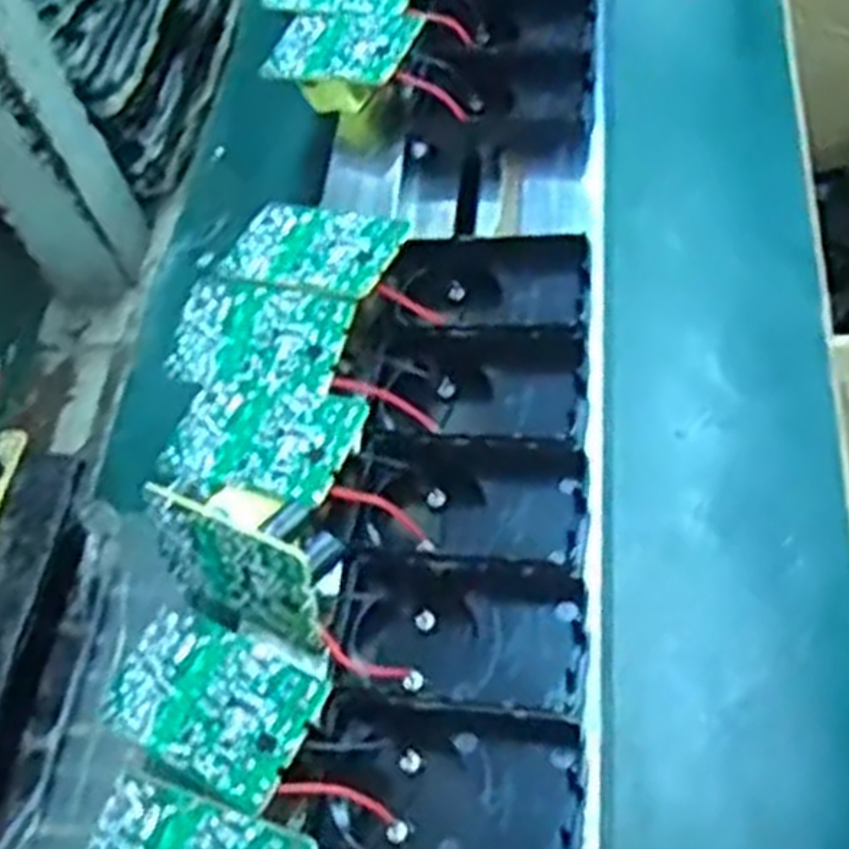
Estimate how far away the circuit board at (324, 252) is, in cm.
39.2
